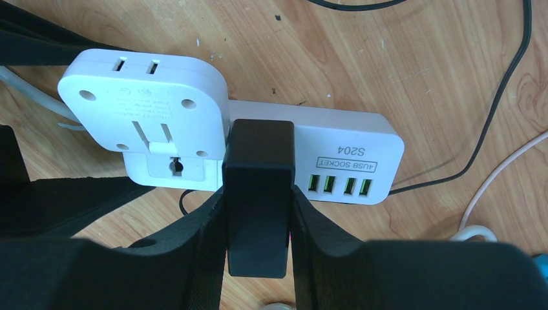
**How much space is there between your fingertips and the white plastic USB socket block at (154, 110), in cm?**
6.6 cm

